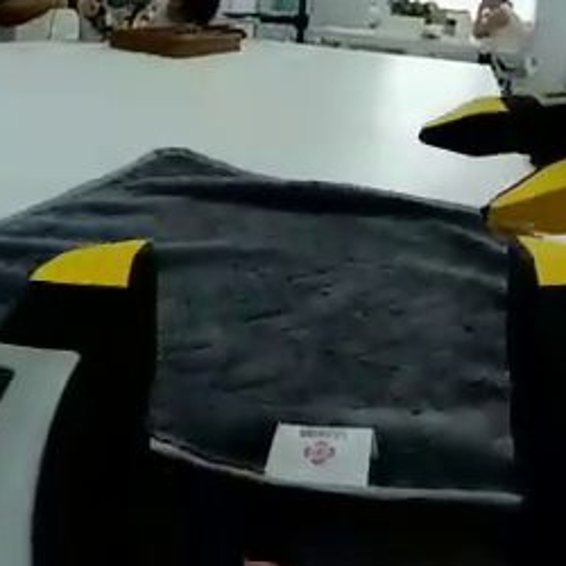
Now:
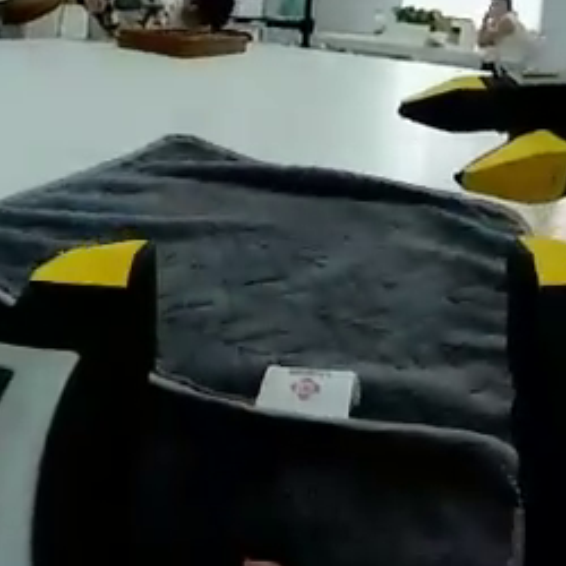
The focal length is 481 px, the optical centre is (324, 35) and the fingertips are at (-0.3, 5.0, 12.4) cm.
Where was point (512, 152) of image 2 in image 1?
[541, 185]
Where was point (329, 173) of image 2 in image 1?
[331, 187]
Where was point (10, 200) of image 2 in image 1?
out of view
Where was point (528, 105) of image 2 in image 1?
[551, 126]
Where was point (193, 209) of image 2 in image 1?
[187, 232]
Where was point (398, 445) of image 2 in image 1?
[423, 509]
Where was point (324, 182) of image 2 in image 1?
[326, 197]
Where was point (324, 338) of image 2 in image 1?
[332, 379]
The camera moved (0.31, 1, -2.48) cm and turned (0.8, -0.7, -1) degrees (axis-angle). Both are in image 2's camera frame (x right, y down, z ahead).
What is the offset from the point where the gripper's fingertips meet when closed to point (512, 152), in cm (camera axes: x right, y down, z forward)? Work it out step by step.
Same point in image 1: (541, 185)
Lens distortion: too large to triangulate
Depth ~ 17.6 cm
Right of the camera ~ 7.5 cm
Down from the camera ~ 4.7 cm
From the fingertips = (right, down, depth) - fingertips = (7.5, 4.7, 17.6) - (-0.3, 5.0, 12.4) = (7.8, -0.3, 5.2) cm
Between the fingers? no
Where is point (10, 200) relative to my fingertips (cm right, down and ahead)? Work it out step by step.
Same point in image 1: out of view, so can't triangulate
Depth ~ 25.4 cm
Right of the camera ~ -20.8 cm
Down from the camera ~ 10.9 cm
From the fingertips = (right, down, depth) - fingertips = (-20.8, 10.9, 25.4) - (-0.3, 5.0, 12.4) = (-20.5, 5.9, 13.0) cm
Between the fingers? no
